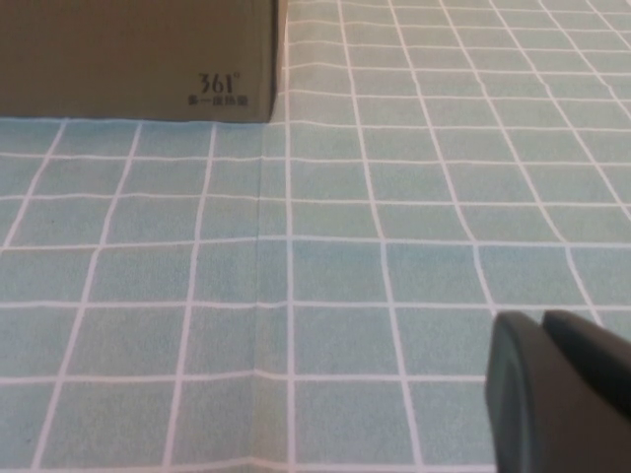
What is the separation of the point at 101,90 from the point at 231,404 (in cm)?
23.6

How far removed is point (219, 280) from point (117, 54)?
0.166m

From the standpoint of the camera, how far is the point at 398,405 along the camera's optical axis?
25.0cm

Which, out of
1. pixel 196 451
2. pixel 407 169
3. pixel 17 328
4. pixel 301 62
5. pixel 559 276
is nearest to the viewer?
pixel 196 451

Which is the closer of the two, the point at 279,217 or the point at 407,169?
the point at 279,217

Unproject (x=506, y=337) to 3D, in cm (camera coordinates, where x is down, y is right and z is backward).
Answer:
(1.6, 3.5, -11.0)

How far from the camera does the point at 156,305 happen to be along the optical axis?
0.929 ft

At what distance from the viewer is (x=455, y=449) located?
23.7 cm

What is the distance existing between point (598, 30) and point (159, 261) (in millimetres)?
453

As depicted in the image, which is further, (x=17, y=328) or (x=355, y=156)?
(x=355, y=156)

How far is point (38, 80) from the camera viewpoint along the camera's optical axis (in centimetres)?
37.6

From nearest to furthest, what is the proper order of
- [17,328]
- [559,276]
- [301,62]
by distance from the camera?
[17,328], [559,276], [301,62]

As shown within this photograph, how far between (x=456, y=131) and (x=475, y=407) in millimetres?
214

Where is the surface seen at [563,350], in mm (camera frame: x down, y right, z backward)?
(16, 41, -98)

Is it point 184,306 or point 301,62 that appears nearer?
point 184,306

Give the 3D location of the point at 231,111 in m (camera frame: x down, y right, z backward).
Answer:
(-0.091, -0.054, -0.395)

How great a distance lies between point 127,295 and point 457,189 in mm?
198

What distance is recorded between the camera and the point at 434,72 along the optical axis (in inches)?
18.36

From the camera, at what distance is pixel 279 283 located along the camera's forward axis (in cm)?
29.7

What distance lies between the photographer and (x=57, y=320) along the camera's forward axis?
275mm

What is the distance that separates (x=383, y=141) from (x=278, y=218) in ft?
0.344

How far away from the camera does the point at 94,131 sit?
15.27 inches

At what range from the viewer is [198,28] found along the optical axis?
353 millimetres
